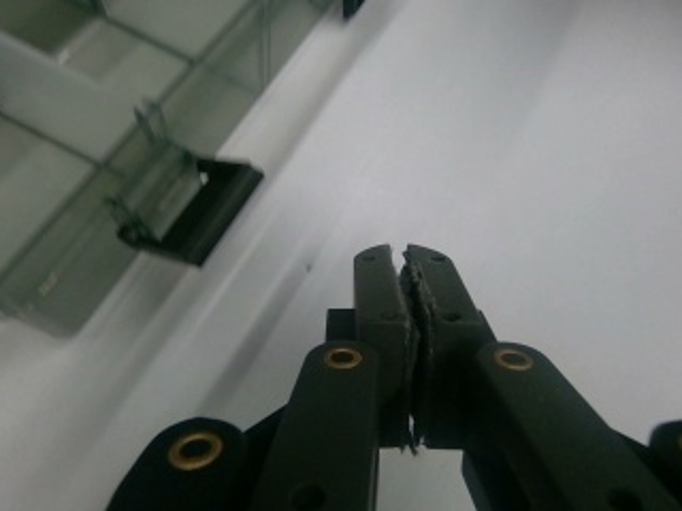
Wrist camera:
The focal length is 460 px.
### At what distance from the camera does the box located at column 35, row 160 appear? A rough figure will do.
Depth: 139 mm.

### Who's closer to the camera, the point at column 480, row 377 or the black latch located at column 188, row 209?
The point at column 480, row 377 is closer.

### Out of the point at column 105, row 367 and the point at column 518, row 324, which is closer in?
The point at column 105, row 367 is closer to the camera.

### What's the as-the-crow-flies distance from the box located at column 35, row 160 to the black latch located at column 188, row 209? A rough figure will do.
It comes to 66 mm.

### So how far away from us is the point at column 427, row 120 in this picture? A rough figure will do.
Approximately 167 mm.

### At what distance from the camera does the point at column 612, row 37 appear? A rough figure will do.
198 mm, roughly.

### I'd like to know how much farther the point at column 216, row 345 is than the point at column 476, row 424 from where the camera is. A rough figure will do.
The point at column 216, row 345 is 56 mm farther back.

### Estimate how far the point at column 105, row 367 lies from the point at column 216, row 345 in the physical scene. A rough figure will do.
About 28 mm.

